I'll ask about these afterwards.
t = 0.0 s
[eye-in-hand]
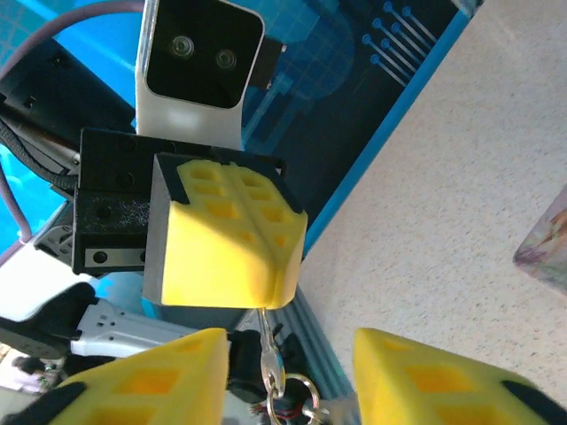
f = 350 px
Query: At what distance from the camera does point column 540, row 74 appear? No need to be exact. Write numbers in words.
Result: four hundred sixty-two millimetres
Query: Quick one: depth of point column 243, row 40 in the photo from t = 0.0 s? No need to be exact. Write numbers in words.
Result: one hundred forty-three millimetres
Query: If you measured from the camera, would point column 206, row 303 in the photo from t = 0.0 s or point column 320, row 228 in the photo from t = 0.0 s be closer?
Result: point column 206, row 303 in the photo from t = 0.0 s
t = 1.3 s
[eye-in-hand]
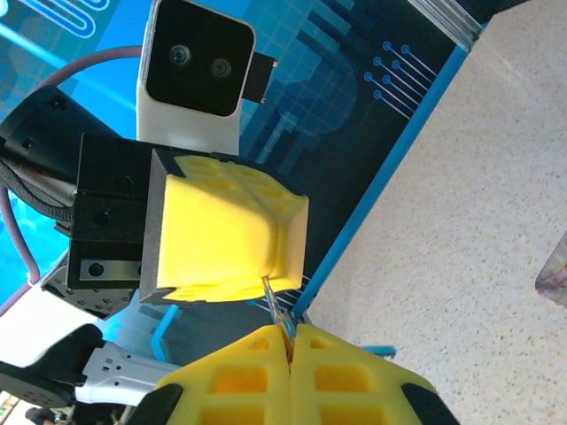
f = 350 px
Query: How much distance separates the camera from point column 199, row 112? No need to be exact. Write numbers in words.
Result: one hundred fifty-nine millimetres
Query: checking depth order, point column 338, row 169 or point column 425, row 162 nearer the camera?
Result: point column 425, row 162
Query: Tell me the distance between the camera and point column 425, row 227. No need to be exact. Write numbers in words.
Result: five hundred forty-three millimetres
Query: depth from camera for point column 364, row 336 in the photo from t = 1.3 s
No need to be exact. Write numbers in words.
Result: five hundred forty-one millimetres
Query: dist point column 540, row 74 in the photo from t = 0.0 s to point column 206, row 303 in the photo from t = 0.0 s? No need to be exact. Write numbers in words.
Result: five hundred fifty-seven millimetres
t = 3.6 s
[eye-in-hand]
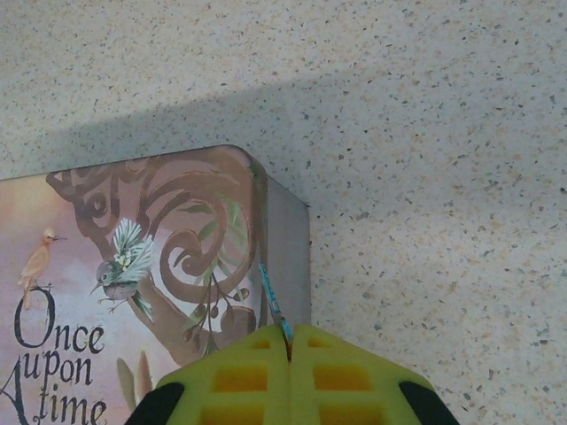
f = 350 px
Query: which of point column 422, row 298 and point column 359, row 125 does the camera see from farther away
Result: point column 359, row 125
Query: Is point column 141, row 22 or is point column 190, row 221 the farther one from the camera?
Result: point column 141, row 22
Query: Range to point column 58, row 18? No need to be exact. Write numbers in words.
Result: three hundred thirty-three millimetres
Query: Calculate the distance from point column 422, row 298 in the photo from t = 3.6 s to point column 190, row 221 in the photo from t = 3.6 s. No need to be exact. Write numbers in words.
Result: one hundred twenty-four millimetres
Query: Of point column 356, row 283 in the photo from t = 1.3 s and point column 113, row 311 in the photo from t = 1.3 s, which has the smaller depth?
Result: point column 113, row 311 in the photo from t = 1.3 s
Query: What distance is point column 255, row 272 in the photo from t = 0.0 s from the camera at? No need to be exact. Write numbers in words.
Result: ninety-eight millimetres
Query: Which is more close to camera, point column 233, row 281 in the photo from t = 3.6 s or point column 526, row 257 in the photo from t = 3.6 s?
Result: point column 233, row 281 in the photo from t = 3.6 s
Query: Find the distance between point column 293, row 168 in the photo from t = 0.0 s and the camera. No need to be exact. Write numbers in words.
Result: seven hundred seventy-two millimetres
